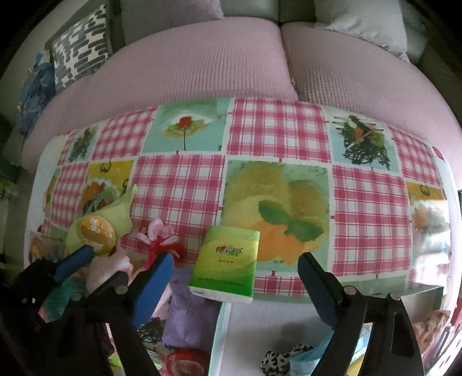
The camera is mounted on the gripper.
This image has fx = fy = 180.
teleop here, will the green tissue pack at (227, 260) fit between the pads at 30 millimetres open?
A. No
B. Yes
A
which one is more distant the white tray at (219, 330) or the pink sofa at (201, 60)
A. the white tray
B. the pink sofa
B
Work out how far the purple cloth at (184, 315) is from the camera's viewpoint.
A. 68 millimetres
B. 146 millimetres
B
